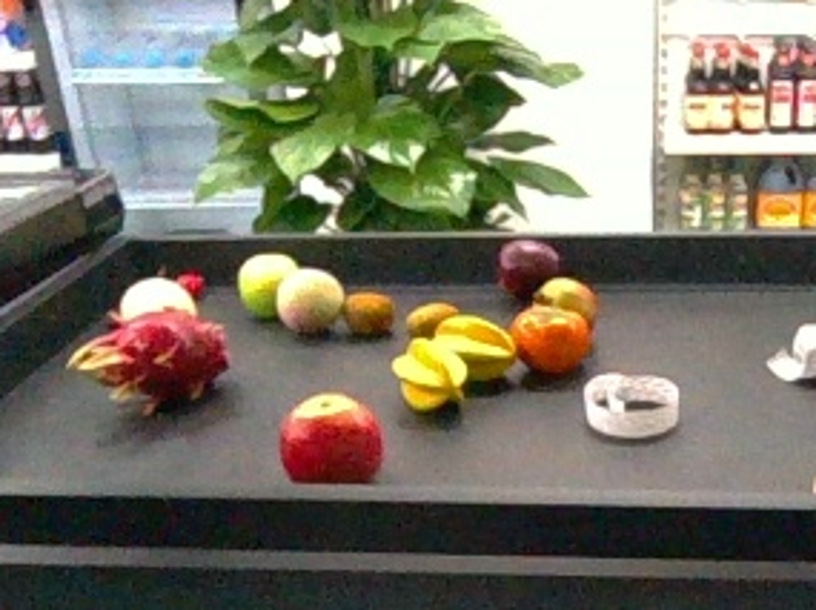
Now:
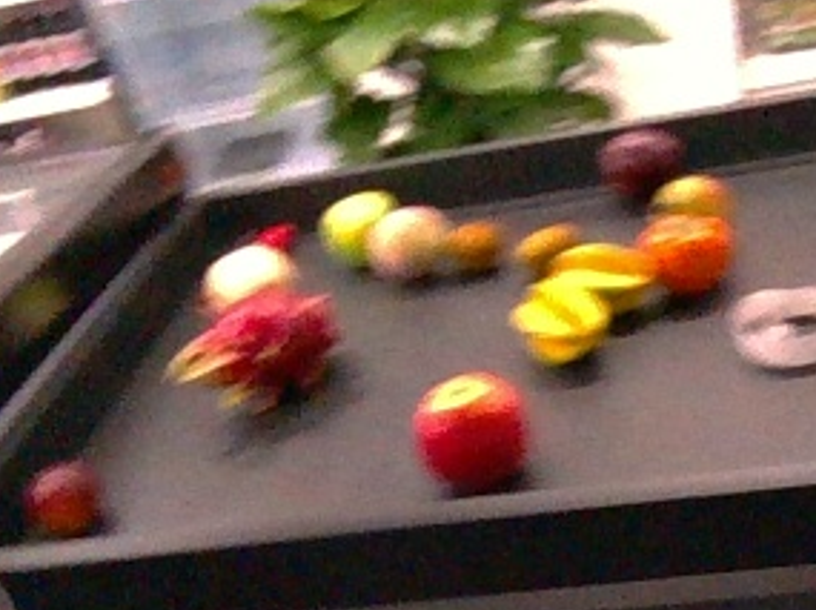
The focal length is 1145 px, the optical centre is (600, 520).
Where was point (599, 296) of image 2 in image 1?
[469, 360]
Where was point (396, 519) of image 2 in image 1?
[244, 492]
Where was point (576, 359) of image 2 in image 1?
[440, 406]
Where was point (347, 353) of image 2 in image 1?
[236, 380]
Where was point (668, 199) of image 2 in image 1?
[542, 293]
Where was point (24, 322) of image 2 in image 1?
out of view
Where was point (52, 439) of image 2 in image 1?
out of view
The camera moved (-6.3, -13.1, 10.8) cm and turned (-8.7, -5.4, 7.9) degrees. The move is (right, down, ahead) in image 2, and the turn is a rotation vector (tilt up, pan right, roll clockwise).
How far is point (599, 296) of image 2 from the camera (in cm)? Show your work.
In image 1: (469, 360)
Lens distortion: small
Without the rotation = (469, 360) rotated by (8.7, 5.4, -7.9) degrees = (541, 193)
Shift in y = 193 - 296 = -103 px
Pixels from centre = 193 - 520 = -327 px
Depth = (focal length * move down - pixels from centre * move ahead) / shift = (1145 * (-13.1) - (-327) * 10.8) / (-103) = (-14999.5 - (-3531.6)) / (-103) = -11467.9 / (-103) = 111.3 cm
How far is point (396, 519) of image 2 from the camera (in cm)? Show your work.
In image 1: (244, 492)
Lens distortion: small
Without the rotation = (244, 492) rotated by (8.7, 5.4, -7.9) degrees = (343, 361)
Shift in y = 361 - 519 = -158 px
Pixels from centre = 361 - 520 = -159 px
Depth = (focal length * move down - pixels from centre * move ahead) / shift = (1145 * (-13.1) - (-159) * 10.8) / (-158) = (-14999.5 - (-1717.2)) / (-158) = -13282.3 / (-158) = 84.1 cm
